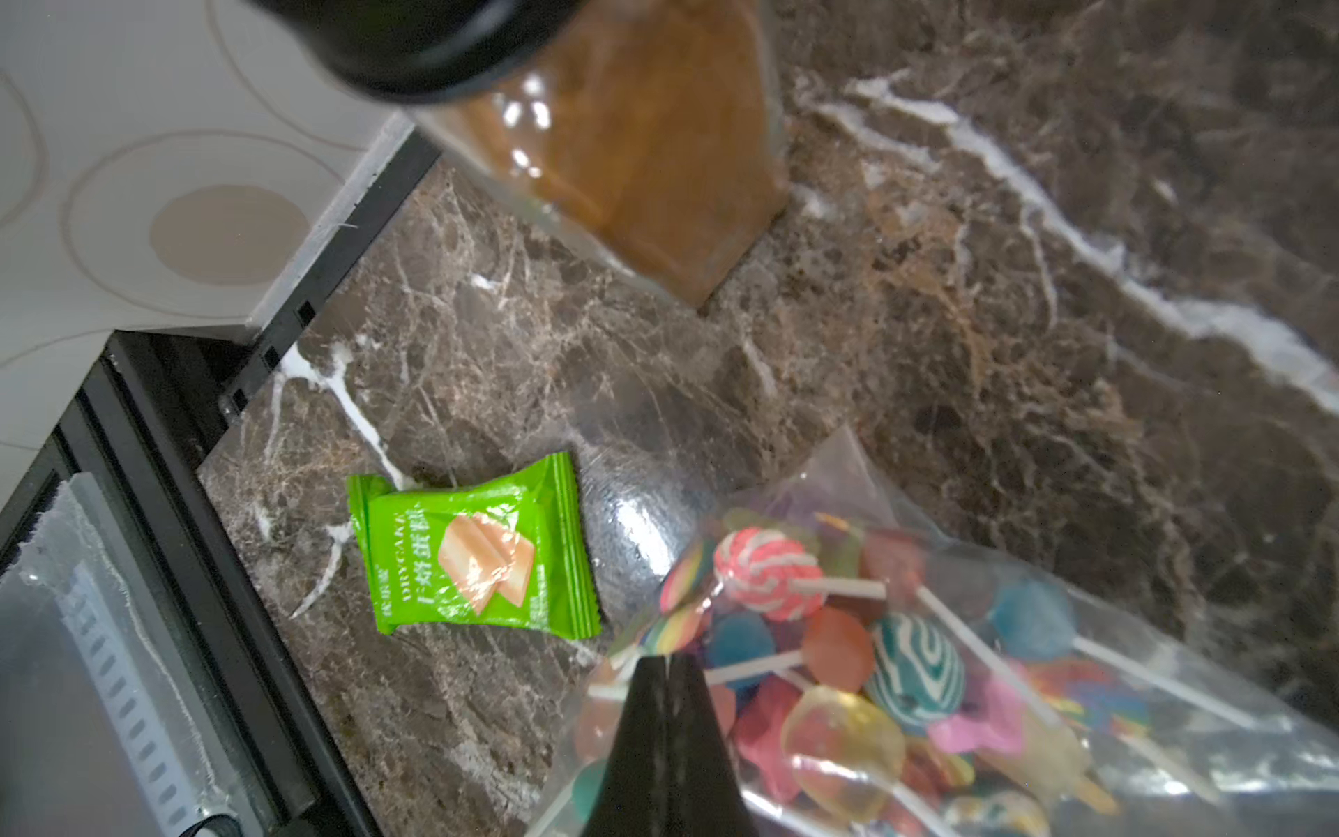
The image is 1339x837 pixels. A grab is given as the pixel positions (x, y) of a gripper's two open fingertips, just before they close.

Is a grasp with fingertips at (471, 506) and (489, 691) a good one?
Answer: No

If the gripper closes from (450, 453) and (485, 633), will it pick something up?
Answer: Yes

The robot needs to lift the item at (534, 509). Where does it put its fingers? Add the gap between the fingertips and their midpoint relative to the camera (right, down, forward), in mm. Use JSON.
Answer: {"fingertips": [[468, 447], [488, 640]], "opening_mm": 61, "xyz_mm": [-61, 39, 156]}

